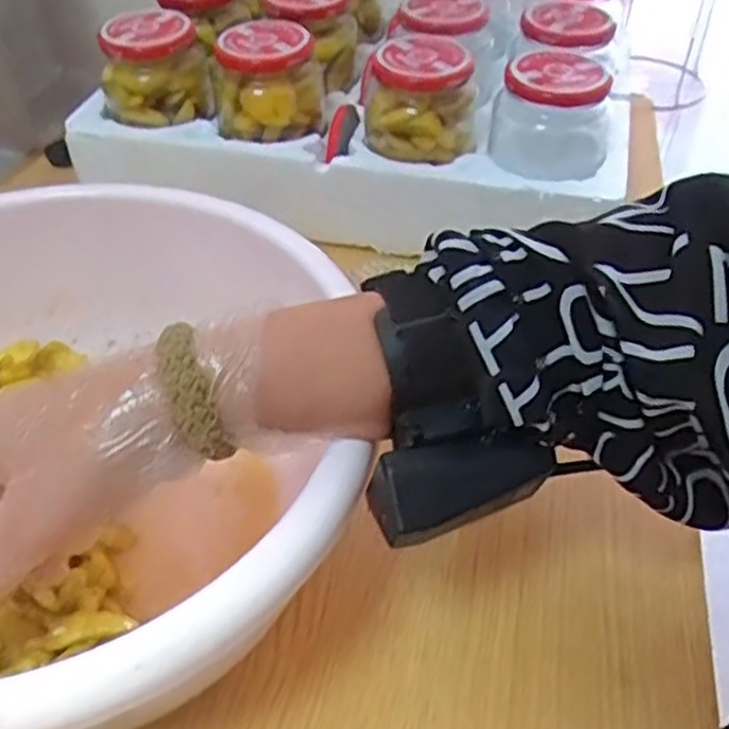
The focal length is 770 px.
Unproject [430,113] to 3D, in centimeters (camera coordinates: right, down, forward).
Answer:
(4.6, -17.3, 53.6)

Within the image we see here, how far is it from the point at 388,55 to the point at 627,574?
1.203ft

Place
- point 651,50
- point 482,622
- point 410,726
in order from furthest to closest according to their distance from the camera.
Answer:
point 651,50
point 482,622
point 410,726

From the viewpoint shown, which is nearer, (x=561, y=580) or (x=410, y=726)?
(x=410, y=726)

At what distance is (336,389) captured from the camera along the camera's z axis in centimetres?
28.4

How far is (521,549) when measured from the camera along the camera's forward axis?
0.404 metres

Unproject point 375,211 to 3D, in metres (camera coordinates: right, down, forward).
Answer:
(0.008, -0.112, 0.569)

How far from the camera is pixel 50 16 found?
72.6 cm

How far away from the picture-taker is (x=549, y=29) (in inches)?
22.40

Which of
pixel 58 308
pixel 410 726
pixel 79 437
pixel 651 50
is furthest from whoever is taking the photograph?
pixel 651 50

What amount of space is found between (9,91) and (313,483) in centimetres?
51.8

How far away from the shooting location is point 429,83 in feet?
1.718

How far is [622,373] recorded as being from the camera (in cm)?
29.0

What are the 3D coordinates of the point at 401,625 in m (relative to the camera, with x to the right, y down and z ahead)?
(0.018, 0.130, 0.386)

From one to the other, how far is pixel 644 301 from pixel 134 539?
0.288 metres

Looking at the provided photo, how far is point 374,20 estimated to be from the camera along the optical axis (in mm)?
701

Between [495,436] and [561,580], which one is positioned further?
[561,580]

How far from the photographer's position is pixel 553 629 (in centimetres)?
38.5

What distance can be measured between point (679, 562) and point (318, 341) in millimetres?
245

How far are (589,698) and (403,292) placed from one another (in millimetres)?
212

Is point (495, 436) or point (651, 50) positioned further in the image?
point (651, 50)

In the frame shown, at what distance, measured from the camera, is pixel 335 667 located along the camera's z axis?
1.200ft
